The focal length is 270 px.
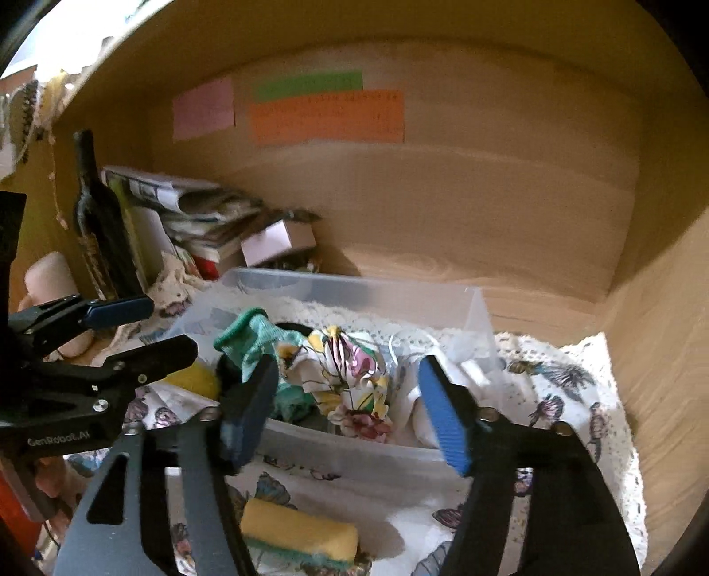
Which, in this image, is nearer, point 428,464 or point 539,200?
point 428,464

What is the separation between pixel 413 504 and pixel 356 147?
1.155ft

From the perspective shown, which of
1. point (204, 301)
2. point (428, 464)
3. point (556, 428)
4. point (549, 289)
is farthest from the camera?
point (549, 289)

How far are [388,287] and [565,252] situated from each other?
0.793 feet

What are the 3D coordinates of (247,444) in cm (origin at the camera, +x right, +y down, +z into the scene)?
(-3.0, 4.6, 7.0)

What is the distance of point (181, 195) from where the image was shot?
25.7cm

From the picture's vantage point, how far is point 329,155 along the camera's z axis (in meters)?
0.308

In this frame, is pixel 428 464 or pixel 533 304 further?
pixel 533 304

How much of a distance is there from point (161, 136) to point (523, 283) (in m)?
0.636

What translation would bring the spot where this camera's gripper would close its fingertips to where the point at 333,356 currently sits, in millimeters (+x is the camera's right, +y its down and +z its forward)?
(-9, -2, 15)

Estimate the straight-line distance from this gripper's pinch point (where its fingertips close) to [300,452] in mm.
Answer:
74

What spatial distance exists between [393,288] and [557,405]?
20.5 cm

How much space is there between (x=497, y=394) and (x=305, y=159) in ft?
1.075

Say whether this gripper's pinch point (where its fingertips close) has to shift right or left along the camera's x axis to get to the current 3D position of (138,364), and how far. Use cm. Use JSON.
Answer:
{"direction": "left", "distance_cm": 10.1}

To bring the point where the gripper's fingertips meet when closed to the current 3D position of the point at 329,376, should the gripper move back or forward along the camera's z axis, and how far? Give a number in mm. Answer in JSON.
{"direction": "forward", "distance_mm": 19}

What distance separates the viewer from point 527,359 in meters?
0.237

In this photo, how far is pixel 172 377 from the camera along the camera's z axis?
0.541 feet

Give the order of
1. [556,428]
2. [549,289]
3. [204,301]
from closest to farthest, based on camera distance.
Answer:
[556,428], [204,301], [549,289]

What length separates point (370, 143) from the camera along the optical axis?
0.933 ft

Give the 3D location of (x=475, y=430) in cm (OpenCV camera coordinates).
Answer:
(3.9, 4.2, 6.9)

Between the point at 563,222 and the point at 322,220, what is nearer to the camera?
the point at 563,222

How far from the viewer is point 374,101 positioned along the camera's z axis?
0.835ft

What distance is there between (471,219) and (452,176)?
0.186ft

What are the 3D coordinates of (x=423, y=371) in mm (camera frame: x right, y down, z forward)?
(33, 34, 115)

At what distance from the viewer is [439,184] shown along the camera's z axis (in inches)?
11.22

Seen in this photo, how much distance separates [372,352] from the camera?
14.0 cm

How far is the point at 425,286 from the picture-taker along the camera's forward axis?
0.241 meters
